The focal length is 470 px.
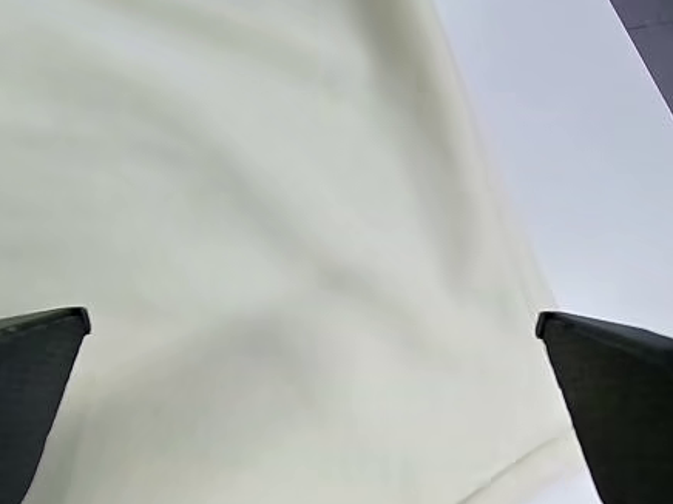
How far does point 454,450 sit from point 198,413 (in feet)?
0.279

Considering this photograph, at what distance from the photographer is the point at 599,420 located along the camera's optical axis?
3.10 inches

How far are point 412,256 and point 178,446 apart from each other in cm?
10.1

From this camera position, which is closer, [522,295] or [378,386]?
[378,386]

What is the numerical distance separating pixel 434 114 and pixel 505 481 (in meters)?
0.144

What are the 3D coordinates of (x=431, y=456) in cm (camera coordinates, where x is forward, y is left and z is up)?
(14.4, -3.0, -6.5)

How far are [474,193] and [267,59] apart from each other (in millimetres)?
97

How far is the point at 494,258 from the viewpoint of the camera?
192 mm

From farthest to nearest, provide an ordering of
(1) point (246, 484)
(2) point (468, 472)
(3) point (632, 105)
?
1. (3) point (632, 105)
2. (2) point (468, 472)
3. (1) point (246, 484)

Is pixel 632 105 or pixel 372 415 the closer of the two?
pixel 372 415

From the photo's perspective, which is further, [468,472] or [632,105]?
[632,105]

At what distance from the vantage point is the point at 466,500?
14.5 centimetres

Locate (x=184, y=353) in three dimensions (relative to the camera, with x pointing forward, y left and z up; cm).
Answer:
(11.8, 3.9, -2.6)

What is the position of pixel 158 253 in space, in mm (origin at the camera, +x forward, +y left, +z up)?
(124, 48, 0)

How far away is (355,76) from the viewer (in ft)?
0.613

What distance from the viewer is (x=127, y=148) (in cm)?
13.0

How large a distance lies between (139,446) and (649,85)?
0.375 m

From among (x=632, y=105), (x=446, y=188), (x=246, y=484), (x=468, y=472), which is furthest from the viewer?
(x=632, y=105)

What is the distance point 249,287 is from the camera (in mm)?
135

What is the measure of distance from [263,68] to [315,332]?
92mm

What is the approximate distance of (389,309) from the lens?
0.157m

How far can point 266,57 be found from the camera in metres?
0.167

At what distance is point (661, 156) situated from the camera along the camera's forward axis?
0.305m
